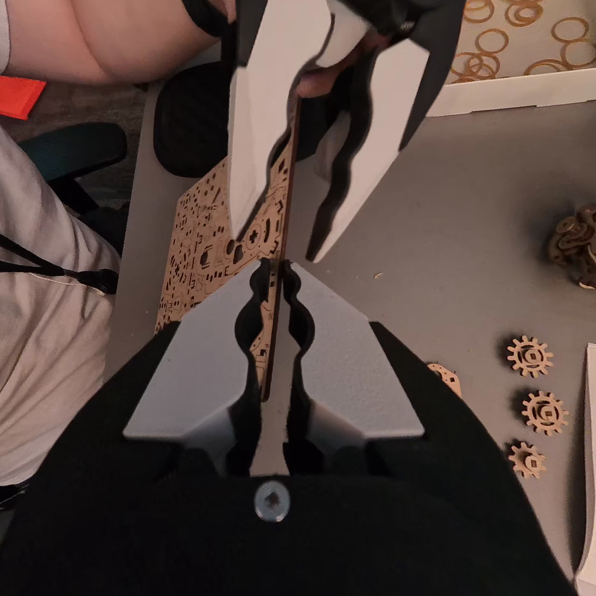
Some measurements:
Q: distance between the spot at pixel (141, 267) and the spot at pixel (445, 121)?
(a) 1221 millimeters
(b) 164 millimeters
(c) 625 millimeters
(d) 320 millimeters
d
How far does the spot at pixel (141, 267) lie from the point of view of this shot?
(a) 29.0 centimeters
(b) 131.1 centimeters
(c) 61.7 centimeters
a
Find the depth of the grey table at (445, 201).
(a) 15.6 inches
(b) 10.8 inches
b
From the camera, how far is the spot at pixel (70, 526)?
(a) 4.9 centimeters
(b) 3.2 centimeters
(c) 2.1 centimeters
a
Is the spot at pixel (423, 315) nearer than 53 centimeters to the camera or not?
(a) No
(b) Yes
b
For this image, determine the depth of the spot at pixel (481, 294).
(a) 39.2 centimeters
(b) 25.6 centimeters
b
